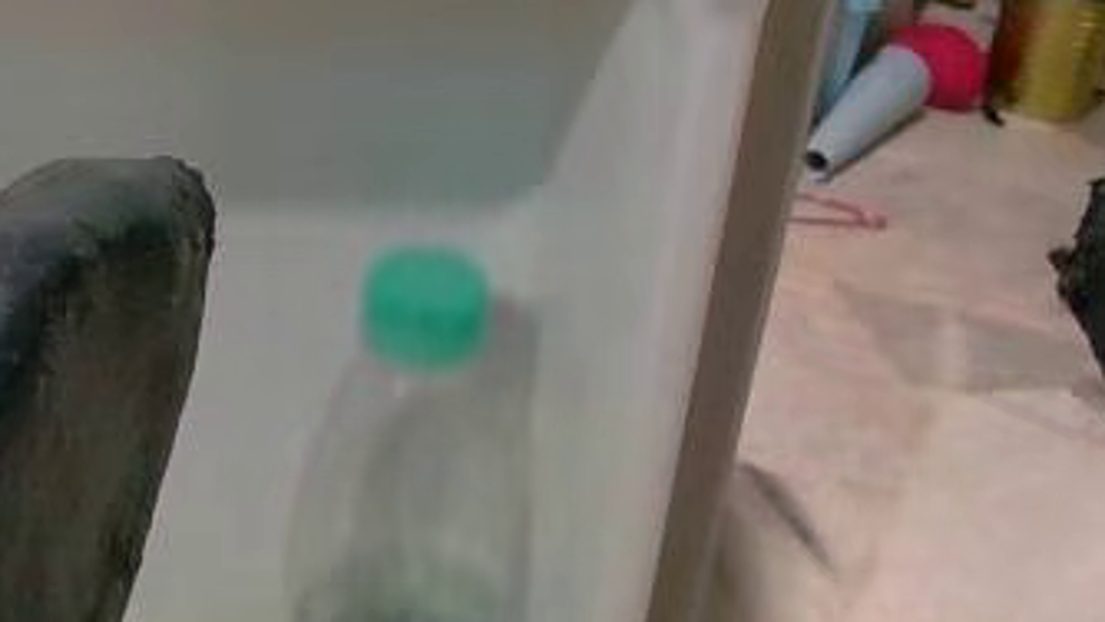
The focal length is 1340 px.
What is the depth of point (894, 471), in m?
1.01
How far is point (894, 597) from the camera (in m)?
0.90
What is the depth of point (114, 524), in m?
0.08
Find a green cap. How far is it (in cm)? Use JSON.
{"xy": [428, 296], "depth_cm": 29.9}
